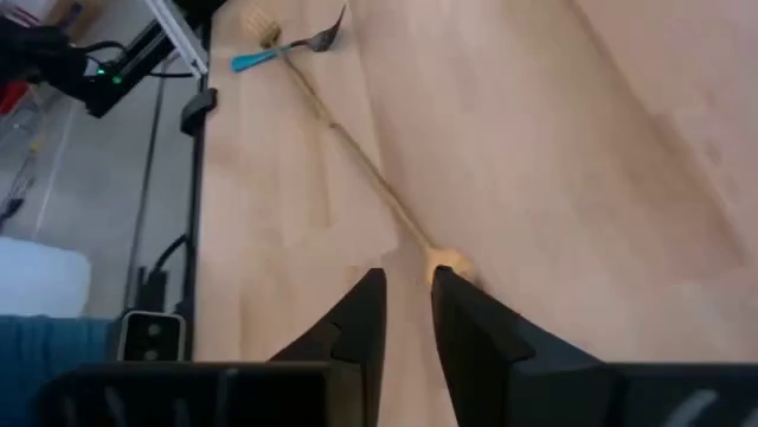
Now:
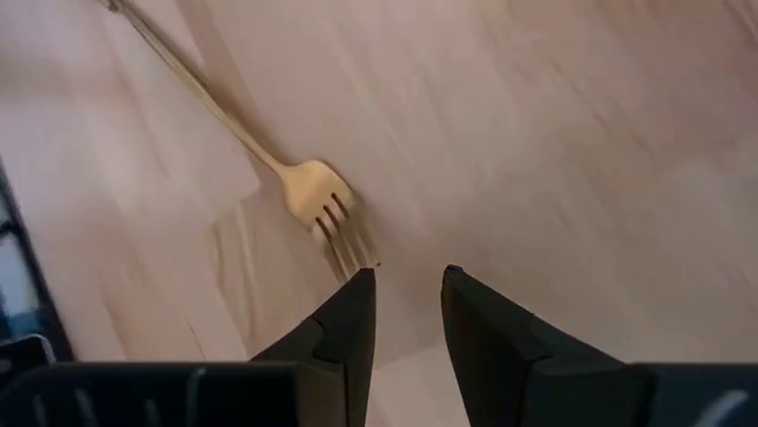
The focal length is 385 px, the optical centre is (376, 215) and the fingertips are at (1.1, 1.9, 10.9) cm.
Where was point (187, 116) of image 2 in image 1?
[359, 197]
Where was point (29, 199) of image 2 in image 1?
[210, 222]
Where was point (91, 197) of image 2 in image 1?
[263, 230]
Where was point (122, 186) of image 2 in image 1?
[292, 228]
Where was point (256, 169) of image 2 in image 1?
[399, 237]
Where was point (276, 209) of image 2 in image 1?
[406, 265]
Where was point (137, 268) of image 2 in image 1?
[281, 283]
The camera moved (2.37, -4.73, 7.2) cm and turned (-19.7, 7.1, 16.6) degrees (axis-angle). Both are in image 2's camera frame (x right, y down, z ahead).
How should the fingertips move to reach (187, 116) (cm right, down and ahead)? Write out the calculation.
Same point in image 1: (359, 197)
Lens distortion: small
Corrected for the turn = (359, 197) rotated by (19.7, -7.1, -16.6) degrees = (282, 71)
Shift in x = 282 - 187 = 95 px
Pixels from centre = 282 - 376 = -94 px
Depth = (focal length * move right - pixels from centre * move ahead) / shift = (385 * 2.37 - (-94) * 7.2) / 95 = (912.45 - (-676.8)) / 95 = 1589.25 / 95 = 16.7 cm
Right of the camera = (x - centre x) * depth / focal length = (187 - 376) * 16.7 / 385 = -8.2 cm
Down from the camera = (y - centre y) * depth / focal length = (116 - 215) * 16.7 / 385 = -4.3 cm
From the fingertips = (right, down, depth) - fingertips = (-8.2, -4.3, 16.7) - (1.1, 1.9, 10.9) = (-9.3, -6.2, 5.8) cm
Would the fingertips close on that exact spot? no
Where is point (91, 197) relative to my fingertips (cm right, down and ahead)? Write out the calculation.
Same point in image 1: (263, 230)
Lens distortion: small
Corrected for the turn = (263, 230) rotated by (19.7, -7.1, -16.6) degrees = (194, 136)
Shift in x = 194 - 91 = 103 px
Pixels from centre = 194 - 376 = -182 px
Depth = (focal length * move right - pixels from centre * move ahead) / shift = (385 * 2.37 - (-182) * 7.2) / 103 = (912.45 - (-1310.4)) / 103 = 2222.85 / 103 = 21.6 cm
Right of the camera ≈ -16.2 cm
Down from the camera ≈ -1.0 cm
From the fingertips = (right, down, depth) - fingertips = (-16.2, -1.0, 21.6) - (1.1, 1.9, 10.9) = (-17.3, -2.9, 10.7) cm
Would the fingertips close on that exact spot? no
